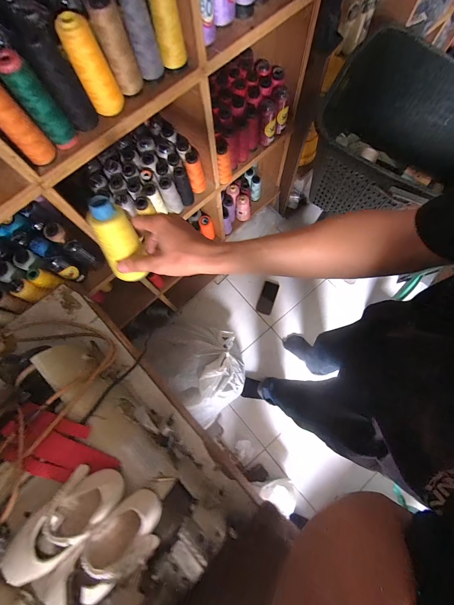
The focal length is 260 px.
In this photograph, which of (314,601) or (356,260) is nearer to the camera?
(314,601)

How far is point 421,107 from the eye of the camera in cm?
78.6

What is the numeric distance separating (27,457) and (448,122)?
1.319 metres

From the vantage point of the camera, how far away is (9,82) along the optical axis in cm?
33.0

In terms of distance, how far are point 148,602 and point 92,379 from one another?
32.6 cm

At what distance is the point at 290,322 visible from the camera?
1.327m

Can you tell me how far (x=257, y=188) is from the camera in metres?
1.026

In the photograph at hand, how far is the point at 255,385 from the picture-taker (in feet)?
4.043

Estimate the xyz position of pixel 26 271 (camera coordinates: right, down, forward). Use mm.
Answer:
(-452, -69, 614)

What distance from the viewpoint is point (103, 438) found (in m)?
0.446

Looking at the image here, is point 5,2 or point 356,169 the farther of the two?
point 356,169

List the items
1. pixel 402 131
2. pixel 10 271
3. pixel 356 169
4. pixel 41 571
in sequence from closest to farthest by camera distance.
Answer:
pixel 41 571 → pixel 10 271 → pixel 356 169 → pixel 402 131

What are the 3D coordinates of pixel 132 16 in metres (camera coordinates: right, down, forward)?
(-0.126, -0.383, 0.366)

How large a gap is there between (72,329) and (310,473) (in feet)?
3.842

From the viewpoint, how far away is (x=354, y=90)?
0.810m

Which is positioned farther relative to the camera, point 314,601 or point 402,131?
point 402,131

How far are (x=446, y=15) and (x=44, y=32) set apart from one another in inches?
51.40

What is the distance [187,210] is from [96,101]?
14.18 inches

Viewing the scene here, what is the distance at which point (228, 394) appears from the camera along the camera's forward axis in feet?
3.541

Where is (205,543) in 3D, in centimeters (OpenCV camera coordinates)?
(-3.4, 39.0, 41.9)

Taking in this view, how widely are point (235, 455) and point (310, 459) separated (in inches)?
14.49

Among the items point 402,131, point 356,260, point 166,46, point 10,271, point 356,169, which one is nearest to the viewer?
point 356,260

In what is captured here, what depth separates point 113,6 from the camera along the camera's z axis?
1.126 feet
